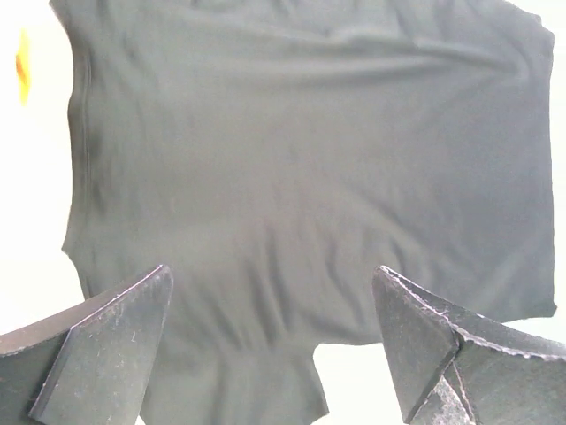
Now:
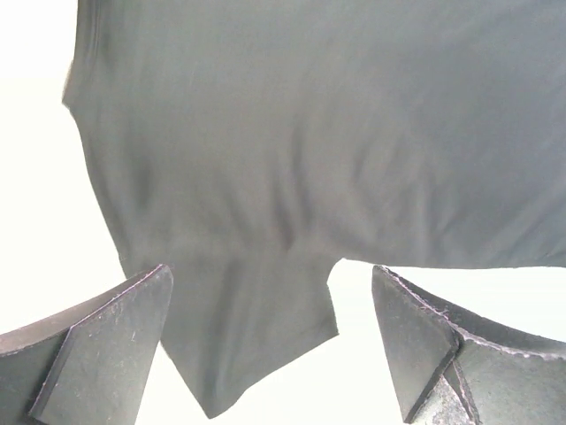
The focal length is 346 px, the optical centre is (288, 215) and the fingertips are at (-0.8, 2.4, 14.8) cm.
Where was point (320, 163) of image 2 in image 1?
[295, 262]
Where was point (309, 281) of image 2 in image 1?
[295, 367]
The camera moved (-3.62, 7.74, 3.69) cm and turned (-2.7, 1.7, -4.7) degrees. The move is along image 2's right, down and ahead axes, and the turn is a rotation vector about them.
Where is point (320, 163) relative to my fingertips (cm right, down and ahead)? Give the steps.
Same point in image 1: (295, 262)
Lens distortion: small
With the camera's turn undone = (295, 262) rotated by (2.7, -1.7, 4.7) degrees = (282, 245)
Disparity in y = 245 - 163 = 82 px
Pixels from centre = 245 - 215 = 30 px
Depth = (focal length · move down - pixels from centre · move ahead) / disparity = (346 · 7.74 - 30 · 3.69) / 82 = (2678.04 - 110.7) / 82 = 2567.34 / 82 = 31.3 cm
Right of the camera = (x - centre x) · depth / focal length = (320 - 288) · 31.3 / 346 = 2.9 cm
Down from the camera = (y - centre y) · depth / focal length = (163 - 215) · 31.3 / 346 = -4.7 cm
Offset = (right, down, depth) - fingertips = (2.9, -4.7, 31.3) - (-0.8, 2.4, 14.8) = (3.7, -7.1, 16.5) cm
If I closed now, would that point be between the fingertips? no
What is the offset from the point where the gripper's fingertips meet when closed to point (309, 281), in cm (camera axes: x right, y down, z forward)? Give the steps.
Same point in image 1: (295, 367)
Lens distortion: small
With the camera's turn undone = (295, 367) rotated by (2.7, -1.7, 4.7) degrees = (273, 348)
Disparity in y = 348 - 281 = 67 px
Pixels from centre = 348 - 215 = 133 px
Depth = (focal length · move down - pixels from centre · move ahead) / disparity = (346 · 7.74 - 133 · 3.69) / 67 = (2678.04 - 490.77) / 67 = 2187.27 / 67 = 32.6 cm
Right of the camera = (x - centre x) · depth / focal length = (309 - 288) · 32.6 / 346 = 2.0 cm
Down from the camera = (y - centre y) · depth / focal length = (281 - 215) · 32.6 / 346 = 6.2 cm
Offset = (right, down, depth) - fingertips = (2.0, 6.2, 32.6) - (-0.8, 2.4, 14.8) = (2.8, 3.8, 17.8) cm
If I closed now, would that point be between the fingertips? no
